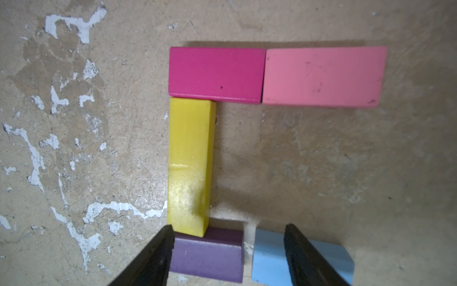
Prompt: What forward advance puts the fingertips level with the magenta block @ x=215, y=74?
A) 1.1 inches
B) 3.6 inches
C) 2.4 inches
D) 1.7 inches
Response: D)

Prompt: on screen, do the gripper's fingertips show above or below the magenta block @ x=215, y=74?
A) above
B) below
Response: B)

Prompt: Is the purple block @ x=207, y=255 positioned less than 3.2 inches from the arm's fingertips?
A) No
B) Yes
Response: B)

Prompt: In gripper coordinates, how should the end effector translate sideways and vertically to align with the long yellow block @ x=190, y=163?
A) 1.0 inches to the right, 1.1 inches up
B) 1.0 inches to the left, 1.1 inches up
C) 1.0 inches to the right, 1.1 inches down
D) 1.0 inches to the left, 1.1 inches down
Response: B)

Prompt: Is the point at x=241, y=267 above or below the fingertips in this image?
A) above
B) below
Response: B)

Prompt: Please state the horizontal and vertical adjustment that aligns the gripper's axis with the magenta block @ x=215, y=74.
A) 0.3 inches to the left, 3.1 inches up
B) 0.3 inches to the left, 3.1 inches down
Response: A)

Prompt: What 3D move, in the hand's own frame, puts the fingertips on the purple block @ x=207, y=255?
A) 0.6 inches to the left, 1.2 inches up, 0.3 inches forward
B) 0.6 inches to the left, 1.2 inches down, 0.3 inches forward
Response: B)

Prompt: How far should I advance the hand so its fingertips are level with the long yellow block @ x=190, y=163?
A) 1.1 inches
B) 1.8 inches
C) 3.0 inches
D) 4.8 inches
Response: A)

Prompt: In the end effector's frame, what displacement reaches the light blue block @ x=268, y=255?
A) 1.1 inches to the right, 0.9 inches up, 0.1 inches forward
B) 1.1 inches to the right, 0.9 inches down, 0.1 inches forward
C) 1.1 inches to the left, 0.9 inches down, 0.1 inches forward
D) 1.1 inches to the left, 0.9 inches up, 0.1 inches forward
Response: B)

